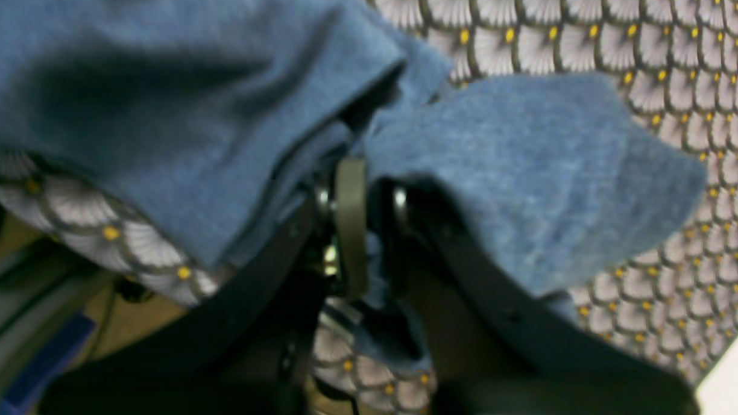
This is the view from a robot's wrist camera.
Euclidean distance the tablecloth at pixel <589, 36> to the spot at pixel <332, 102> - 16.8 cm.
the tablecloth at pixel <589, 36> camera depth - 19.1 cm.
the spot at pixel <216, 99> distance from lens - 13.3 cm.
